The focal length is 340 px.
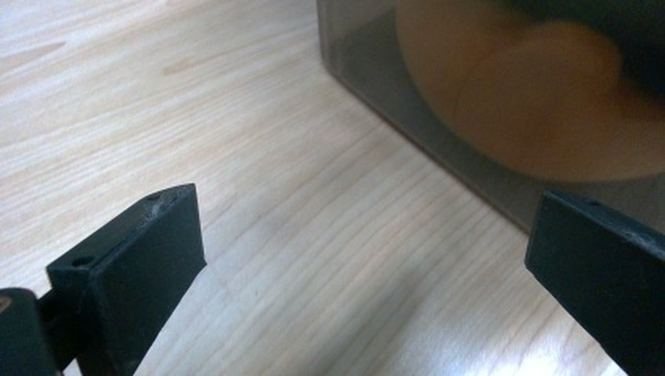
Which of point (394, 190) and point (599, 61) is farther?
point (394, 190)

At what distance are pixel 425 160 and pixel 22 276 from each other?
0.178m

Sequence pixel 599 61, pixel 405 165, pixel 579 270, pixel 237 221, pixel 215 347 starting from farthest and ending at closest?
pixel 405 165 → pixel 237 221 → pixel 215 347 → pixel 599 61 → pixel 579 270

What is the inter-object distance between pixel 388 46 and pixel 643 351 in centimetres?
13.2

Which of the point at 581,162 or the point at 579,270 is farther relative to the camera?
the point at 581,162

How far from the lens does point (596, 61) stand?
96 mm

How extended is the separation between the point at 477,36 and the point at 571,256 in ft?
0.262

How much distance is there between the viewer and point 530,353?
0.425 feet

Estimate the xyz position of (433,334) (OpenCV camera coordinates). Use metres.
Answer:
(0.039, 0.056, 0.131)

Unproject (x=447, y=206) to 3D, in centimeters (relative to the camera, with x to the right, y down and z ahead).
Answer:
(5.4, 0.8, 15.9)

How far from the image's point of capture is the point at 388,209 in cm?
15.6

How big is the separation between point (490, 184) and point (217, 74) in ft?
0.502

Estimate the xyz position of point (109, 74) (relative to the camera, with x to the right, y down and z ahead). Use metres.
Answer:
(-0.122, -0.062, 0.185)

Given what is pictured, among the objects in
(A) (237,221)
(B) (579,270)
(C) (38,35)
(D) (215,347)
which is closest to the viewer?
(B) (579,270)

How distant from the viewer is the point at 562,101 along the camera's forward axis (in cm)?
10.9

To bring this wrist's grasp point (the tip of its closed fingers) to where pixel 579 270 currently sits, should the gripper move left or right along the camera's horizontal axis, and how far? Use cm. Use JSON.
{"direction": "right", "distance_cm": 4.5}

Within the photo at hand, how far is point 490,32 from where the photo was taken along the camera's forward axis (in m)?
0.114

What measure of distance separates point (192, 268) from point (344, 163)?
0.098m

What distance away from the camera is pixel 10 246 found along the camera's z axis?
0.136 metres

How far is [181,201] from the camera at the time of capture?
0.078m

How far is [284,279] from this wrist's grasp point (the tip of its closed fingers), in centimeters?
4.7

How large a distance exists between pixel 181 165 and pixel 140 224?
0.327ft

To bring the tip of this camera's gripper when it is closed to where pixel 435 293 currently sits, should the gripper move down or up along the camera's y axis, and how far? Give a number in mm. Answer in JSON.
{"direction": "down", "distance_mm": 36}

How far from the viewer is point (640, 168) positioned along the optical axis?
89 mm

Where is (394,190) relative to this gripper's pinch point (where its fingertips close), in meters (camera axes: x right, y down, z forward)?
(0.020, -0.007, 0.047)

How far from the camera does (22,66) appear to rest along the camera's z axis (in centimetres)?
18.4

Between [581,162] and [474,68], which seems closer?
[581,162]
